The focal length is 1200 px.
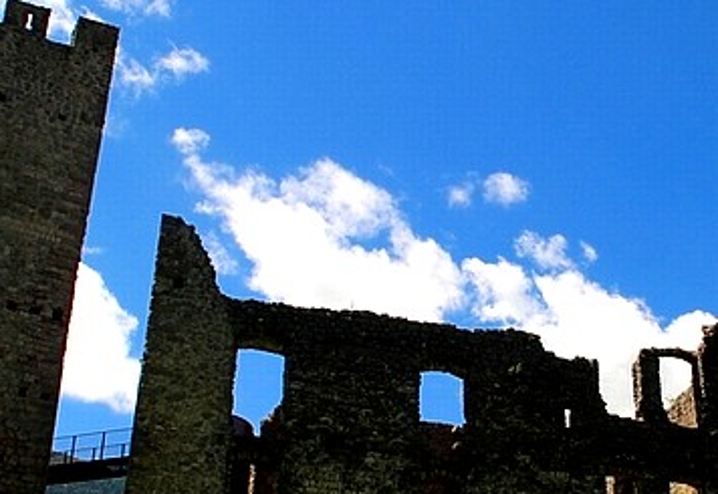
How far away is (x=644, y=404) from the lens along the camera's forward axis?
2705 centimetres

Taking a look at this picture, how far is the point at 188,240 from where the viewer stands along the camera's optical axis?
26.0m

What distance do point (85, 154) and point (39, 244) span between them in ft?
7.90

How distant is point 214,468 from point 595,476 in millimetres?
8119

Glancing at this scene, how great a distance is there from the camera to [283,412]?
24751mm

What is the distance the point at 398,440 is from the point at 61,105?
10.3 m

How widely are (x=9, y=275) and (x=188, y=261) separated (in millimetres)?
3502

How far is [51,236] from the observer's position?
25.6 metres

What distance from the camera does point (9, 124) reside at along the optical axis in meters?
26.4

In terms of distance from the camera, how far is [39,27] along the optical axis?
2786 centimetres

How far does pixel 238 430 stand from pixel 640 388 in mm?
9283

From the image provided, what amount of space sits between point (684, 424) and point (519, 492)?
18.2 ft

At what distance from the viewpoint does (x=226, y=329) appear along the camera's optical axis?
25309 mm

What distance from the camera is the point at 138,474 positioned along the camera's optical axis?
23359mm

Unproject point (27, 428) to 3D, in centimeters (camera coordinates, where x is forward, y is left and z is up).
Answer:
(2383, 634, -353)

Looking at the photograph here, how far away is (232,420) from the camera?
81.7 ft

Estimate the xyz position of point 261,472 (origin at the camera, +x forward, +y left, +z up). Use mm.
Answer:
(25889, 2080, -4870)

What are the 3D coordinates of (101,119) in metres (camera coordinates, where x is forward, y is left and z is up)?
(27.37, 5.56, 2.74)
